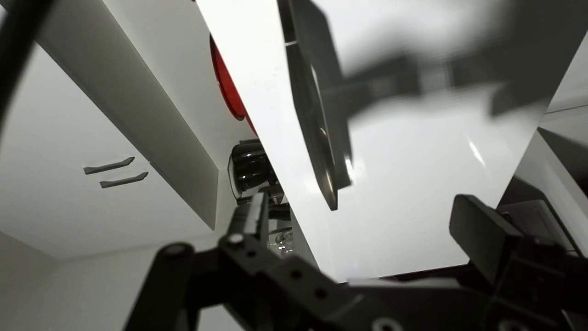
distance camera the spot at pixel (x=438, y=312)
About 3.4 in
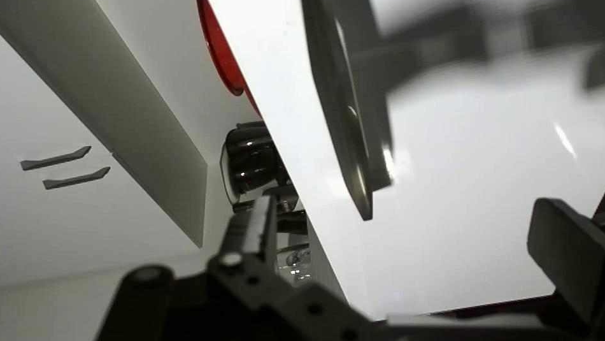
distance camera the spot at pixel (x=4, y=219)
About 48.3 in
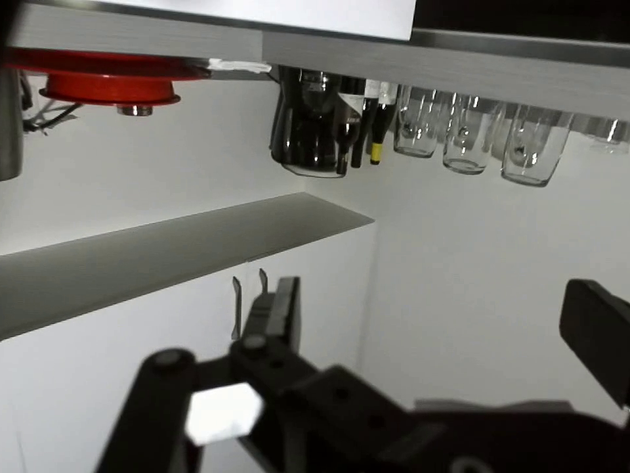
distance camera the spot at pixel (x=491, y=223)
About 52.3 in
